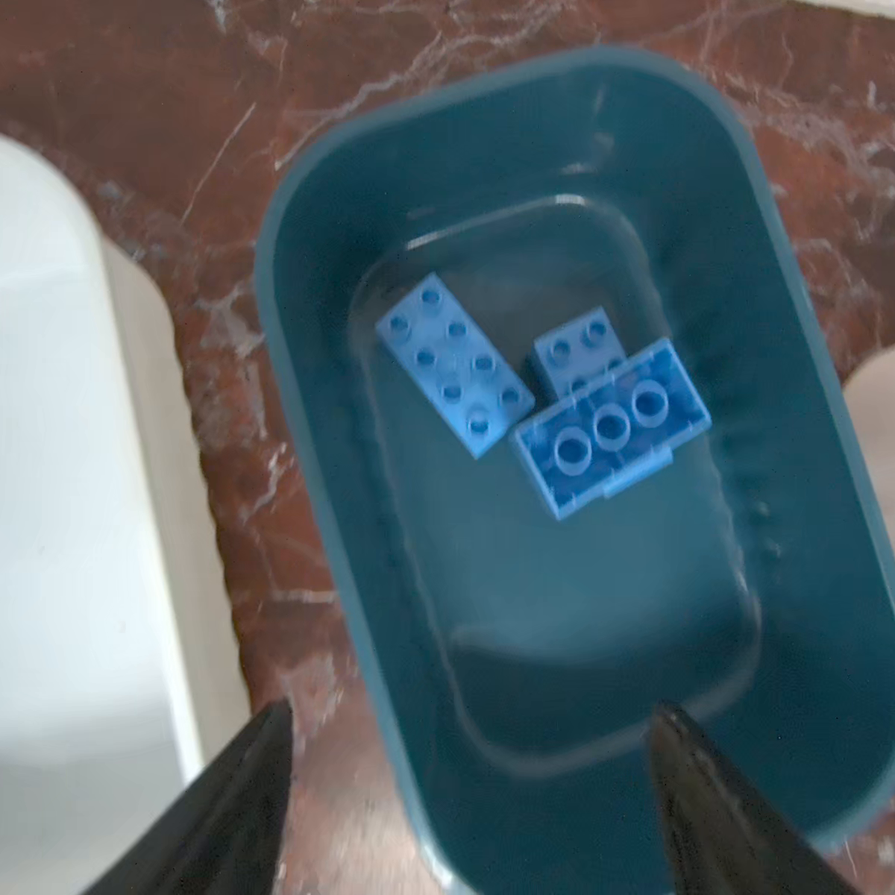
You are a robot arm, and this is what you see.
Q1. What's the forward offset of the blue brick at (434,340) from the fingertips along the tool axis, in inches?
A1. 5 in

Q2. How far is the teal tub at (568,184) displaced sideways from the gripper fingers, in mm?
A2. 46 mm to the right

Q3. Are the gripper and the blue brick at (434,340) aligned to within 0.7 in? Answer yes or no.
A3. no

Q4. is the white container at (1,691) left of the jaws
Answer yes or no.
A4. yes

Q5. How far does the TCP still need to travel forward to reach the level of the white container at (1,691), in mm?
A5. 81 mm

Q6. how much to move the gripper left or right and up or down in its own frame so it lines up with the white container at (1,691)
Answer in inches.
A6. 7 in to the left; 3 in down

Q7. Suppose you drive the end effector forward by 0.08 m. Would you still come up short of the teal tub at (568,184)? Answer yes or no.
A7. yes

